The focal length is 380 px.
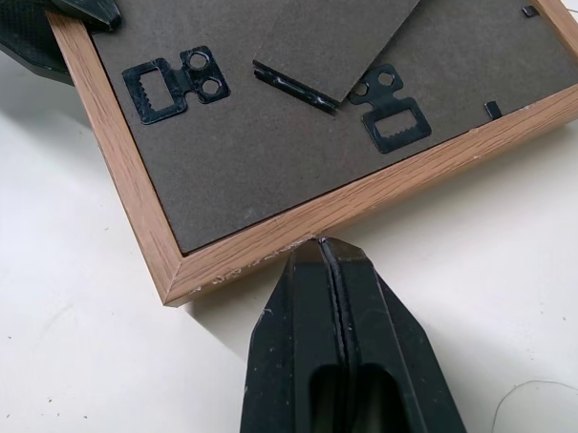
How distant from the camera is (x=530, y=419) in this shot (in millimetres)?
101

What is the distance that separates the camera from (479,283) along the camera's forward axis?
121 millimetres

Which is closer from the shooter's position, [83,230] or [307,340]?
[307,340]

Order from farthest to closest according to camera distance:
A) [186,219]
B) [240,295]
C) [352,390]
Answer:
[240,295] → [186,219] → [352,390]

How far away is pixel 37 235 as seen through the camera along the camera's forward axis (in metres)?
0.135

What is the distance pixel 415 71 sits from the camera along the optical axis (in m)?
0.121

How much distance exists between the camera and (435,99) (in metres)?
0.120

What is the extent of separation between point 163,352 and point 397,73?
115 millimetres

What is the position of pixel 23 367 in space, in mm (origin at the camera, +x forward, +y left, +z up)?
(112, 81, -46)

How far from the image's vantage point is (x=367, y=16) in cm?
12.0

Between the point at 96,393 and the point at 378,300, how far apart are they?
0.296 feet

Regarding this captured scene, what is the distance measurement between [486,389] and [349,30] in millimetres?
115

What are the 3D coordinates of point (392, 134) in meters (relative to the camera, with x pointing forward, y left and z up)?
(0.115, -0.032, 0.025)

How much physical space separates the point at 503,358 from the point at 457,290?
0.023 meters

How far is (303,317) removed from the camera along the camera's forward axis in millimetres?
66

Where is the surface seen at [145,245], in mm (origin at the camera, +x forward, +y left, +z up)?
(98, 38, -8)

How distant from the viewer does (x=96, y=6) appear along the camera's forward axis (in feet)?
0.390

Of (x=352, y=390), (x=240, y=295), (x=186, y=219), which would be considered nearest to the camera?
(x=352, y=390)

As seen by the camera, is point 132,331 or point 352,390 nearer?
point 352,390

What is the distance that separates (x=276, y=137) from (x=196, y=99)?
0.087 feet

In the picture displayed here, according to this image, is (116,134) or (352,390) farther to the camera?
(116,134)

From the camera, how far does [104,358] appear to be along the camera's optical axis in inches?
4.43

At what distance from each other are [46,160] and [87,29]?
0.063 meters
